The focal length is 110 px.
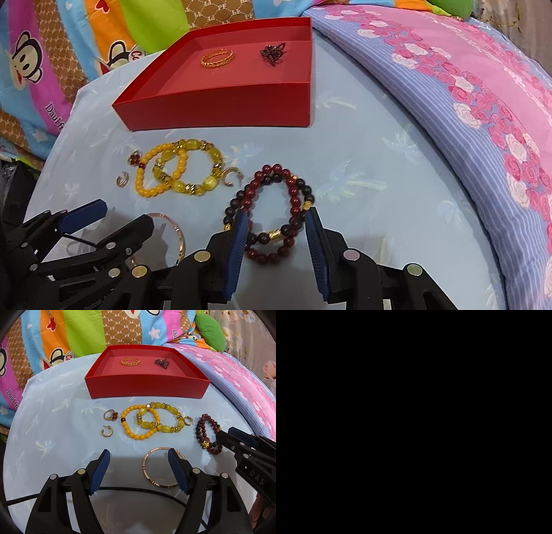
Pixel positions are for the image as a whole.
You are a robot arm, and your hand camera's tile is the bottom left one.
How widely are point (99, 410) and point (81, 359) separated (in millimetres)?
281

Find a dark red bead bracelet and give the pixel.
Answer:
(207, 434)

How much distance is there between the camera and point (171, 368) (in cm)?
28.9

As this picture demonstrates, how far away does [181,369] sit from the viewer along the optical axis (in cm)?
28.7

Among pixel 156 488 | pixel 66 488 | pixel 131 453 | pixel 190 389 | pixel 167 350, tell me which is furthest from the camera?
pixel 167 350

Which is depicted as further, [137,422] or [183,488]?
[137,422]

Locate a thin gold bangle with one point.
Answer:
(155,473)

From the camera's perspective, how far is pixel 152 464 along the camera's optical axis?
12.8cm

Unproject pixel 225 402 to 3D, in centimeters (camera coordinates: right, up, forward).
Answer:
(23.7, 5.2, 21.3)

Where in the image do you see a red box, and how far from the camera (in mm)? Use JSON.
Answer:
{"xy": [146, 390], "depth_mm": 188}

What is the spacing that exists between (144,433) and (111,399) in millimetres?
93

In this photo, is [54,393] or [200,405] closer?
[200,405]

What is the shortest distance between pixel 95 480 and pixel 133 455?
0.070 m

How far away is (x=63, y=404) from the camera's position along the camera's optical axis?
19.0 centimetres

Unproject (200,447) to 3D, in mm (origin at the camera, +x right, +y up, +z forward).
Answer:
(97, -40, 142)

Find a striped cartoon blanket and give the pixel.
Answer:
(51, 336)

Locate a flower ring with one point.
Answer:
[111, 415]

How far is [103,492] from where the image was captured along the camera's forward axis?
10.3 centimetres

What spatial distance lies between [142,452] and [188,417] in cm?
10.2

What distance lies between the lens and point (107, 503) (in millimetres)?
95

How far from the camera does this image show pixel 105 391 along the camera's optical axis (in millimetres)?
184

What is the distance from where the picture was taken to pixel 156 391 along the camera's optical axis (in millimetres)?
191
